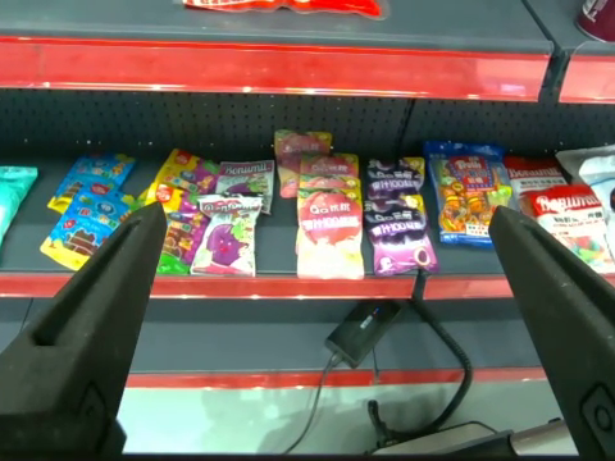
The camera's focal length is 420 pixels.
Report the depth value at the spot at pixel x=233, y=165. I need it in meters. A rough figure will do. 0.82 m
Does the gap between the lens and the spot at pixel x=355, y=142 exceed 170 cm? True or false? false
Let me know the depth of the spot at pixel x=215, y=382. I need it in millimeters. 996 mm
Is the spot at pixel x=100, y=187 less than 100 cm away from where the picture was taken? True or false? true
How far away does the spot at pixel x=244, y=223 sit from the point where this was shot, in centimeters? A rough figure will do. 71 cm
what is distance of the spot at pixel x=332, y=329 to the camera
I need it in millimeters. 1041 mm
